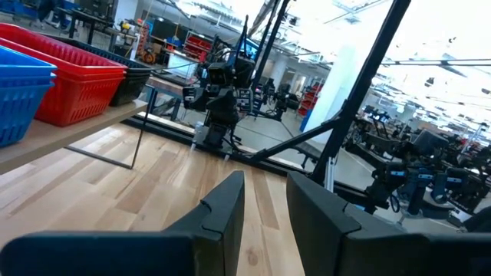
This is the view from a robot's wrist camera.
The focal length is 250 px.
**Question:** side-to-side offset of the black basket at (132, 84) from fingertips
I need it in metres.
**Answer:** 0.202 m left.

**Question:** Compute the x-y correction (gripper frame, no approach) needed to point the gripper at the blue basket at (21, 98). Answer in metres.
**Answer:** 0.185 m left / 0.021 m up.

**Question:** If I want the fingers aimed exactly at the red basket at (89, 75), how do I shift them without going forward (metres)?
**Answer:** 0.175 m left / 0.031 m up.

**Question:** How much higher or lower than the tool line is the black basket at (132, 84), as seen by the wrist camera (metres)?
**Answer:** 0.002 m up.

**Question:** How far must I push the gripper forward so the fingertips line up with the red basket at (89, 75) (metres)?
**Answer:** 0.167 m.

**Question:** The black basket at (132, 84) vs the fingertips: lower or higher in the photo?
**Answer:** Higher.

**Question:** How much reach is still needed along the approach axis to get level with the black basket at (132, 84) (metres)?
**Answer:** 0.319 m.

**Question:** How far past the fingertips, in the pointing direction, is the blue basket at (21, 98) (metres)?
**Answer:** 0.093 m.

